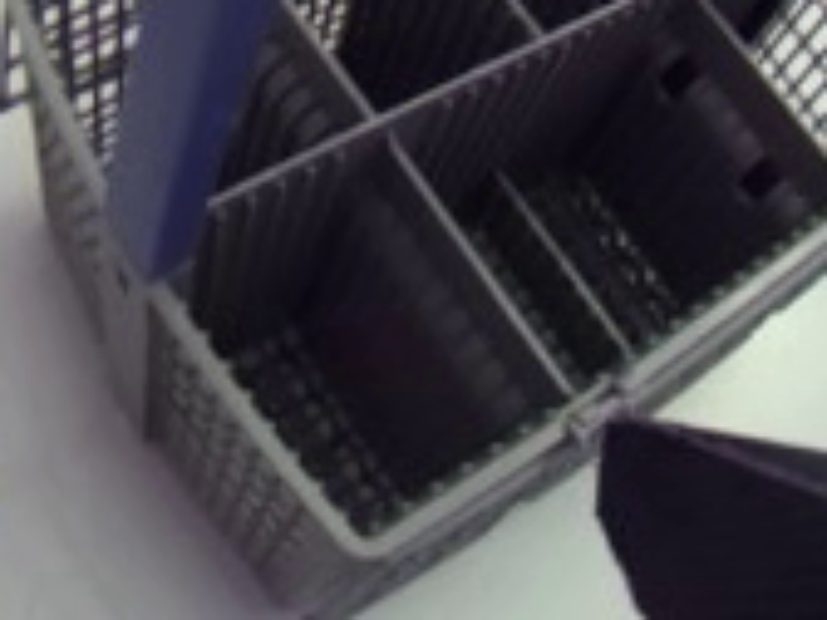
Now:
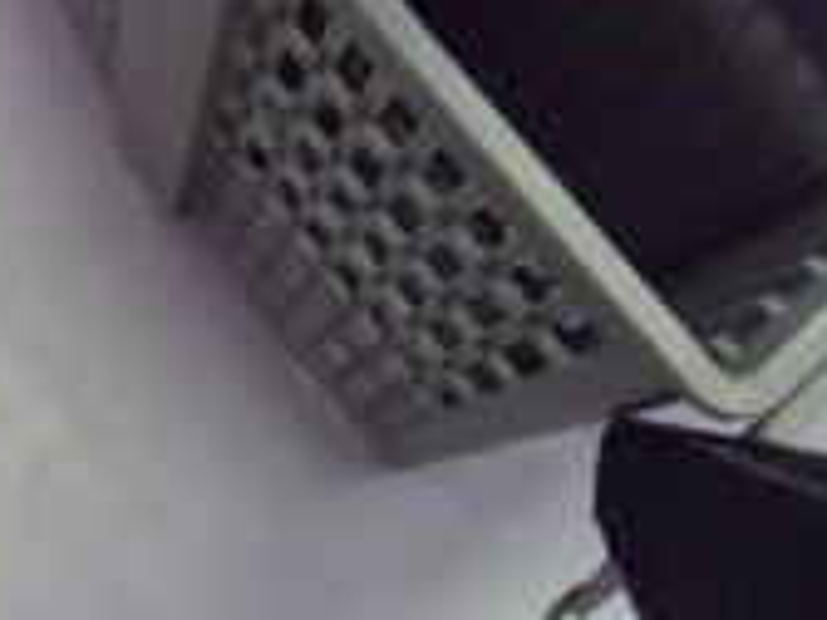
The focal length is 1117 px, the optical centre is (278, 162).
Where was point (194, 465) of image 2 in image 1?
[159, 593]
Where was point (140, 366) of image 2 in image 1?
[124, 530]
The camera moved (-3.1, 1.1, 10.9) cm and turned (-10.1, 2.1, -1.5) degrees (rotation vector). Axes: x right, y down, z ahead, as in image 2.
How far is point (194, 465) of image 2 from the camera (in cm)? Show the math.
In image 1: (159, 593)
Lens distortion: too large to triangulate
Estimated depth ≈ 19.5 cm
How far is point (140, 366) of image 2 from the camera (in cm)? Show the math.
In image 1: (124, 530)
Lens distortion: too large to triangulate
Estimated depth ≈ 20.0 cm
